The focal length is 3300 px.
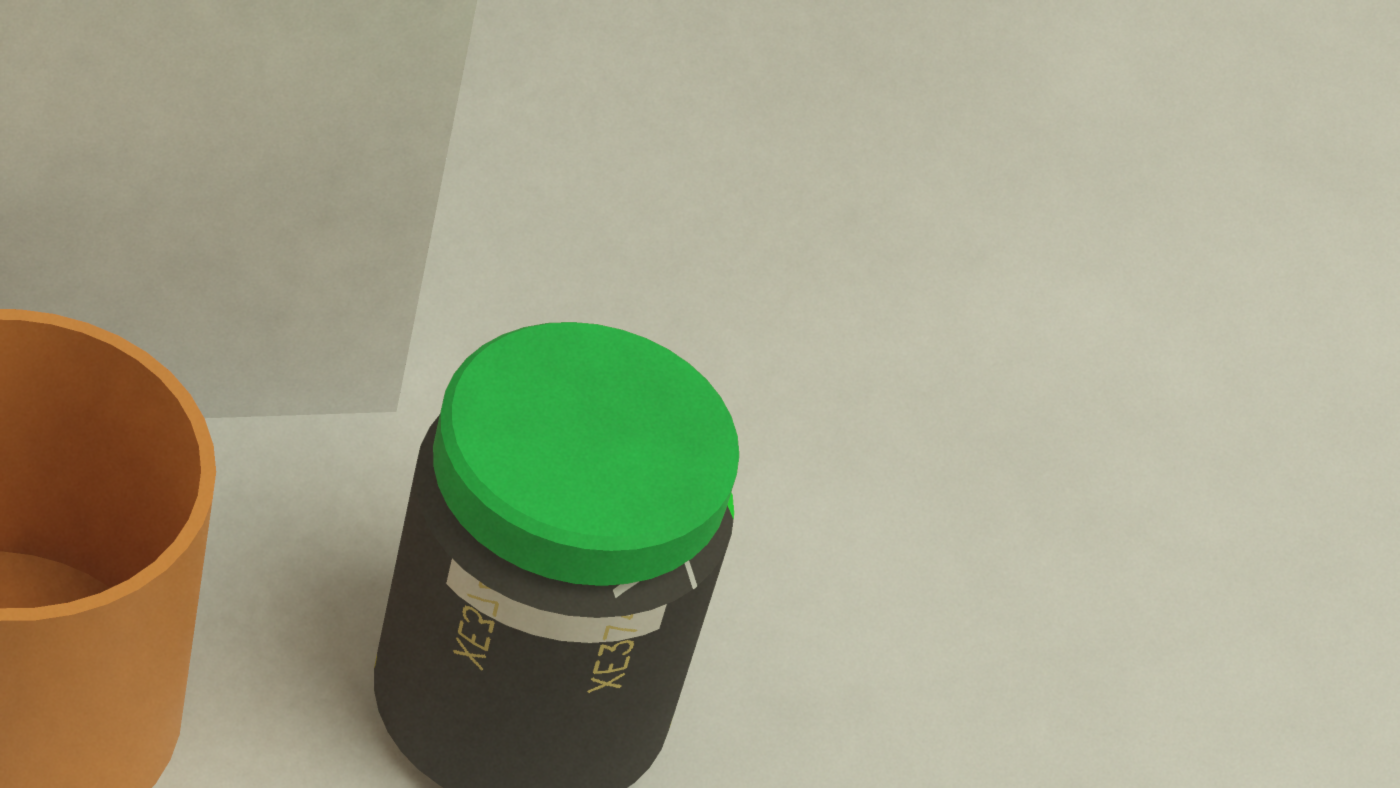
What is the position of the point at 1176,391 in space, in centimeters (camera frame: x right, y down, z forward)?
(12.2, -0.1, 84.5)

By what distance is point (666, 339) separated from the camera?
0.822 meters

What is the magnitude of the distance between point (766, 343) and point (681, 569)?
0.167 m

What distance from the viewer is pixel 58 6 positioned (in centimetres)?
67.0

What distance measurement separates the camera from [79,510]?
2.355ft

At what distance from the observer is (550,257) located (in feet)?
2.733

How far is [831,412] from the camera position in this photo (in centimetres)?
81.6

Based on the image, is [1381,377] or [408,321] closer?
[408,321]

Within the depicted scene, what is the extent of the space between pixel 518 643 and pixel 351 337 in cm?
12.3

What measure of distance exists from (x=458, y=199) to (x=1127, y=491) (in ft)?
0.605

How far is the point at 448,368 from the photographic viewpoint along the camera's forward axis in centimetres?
80.0

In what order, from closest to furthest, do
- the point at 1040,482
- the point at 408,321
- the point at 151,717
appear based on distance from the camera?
the point at 151,717 < the point at 408,321 < the point at 1040,482

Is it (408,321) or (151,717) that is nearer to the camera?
(151,717)

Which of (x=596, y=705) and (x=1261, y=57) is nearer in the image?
(x=596, y=705)

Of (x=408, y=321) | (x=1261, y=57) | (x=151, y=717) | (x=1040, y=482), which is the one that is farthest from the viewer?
(x=1261, y=57)

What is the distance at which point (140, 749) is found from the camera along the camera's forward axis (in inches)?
26.88

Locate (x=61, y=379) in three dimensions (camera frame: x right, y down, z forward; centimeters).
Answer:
(-13.3, -0.3, 68.9)

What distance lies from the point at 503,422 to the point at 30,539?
0.129m

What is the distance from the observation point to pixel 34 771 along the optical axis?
2.178ft

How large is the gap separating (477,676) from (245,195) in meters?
0.122

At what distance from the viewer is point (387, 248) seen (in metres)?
0.744

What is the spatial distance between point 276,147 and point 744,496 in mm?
151

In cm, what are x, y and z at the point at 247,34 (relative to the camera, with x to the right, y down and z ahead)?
(-9.4, -7.5, 68.7)
